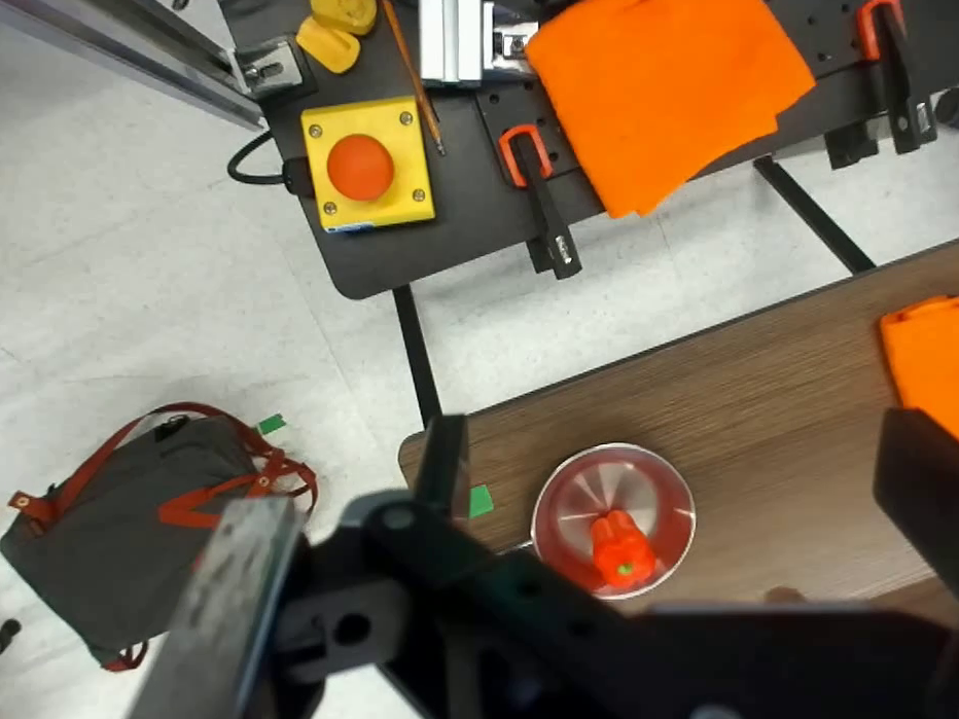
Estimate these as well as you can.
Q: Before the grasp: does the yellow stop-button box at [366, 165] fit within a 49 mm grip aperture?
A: no
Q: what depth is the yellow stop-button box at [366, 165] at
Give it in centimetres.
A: It's about 45.8 cm away.
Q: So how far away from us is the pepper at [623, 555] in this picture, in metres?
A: 0.618 m from the camera.
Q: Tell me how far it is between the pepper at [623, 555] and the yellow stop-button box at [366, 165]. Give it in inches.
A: Around 14.4 in, point to point.
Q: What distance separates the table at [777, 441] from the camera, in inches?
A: Roughly 26.4 in from the viewpoint.
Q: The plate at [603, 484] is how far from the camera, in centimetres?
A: Close to 65.1 cm.
